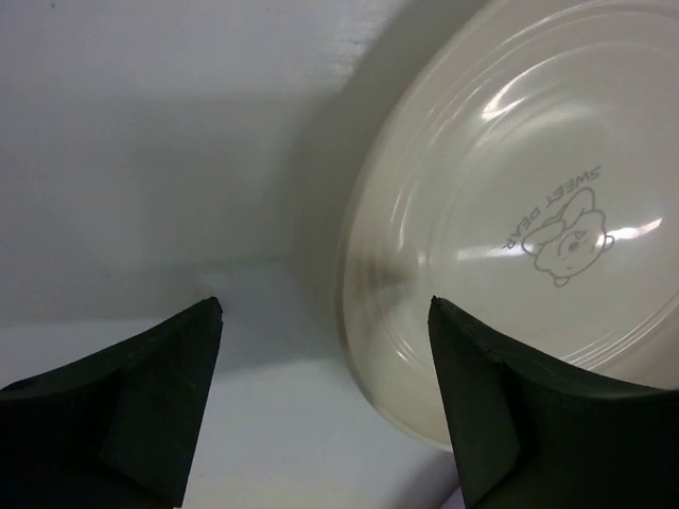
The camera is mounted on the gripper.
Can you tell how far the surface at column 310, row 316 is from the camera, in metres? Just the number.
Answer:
0.158
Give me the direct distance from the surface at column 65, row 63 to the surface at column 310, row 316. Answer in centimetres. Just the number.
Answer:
10.7
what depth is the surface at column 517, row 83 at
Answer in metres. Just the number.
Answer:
0.131
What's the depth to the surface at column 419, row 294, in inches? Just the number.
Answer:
6.4
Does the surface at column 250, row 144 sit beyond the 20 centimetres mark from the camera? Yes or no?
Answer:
No.
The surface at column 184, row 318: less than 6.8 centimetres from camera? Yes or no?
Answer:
No.
